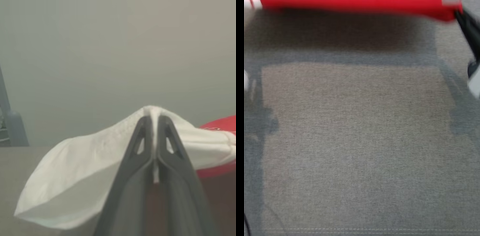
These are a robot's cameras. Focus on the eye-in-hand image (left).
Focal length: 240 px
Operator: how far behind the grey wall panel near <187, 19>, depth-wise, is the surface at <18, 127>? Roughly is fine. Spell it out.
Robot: twenty-one centimetres
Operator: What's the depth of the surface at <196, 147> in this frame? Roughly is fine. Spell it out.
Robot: eleven centimetres
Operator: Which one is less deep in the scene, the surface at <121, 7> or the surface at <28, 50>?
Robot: the surface at <121, 7>
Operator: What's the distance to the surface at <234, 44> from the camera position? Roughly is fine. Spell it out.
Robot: fifty-three centimetres
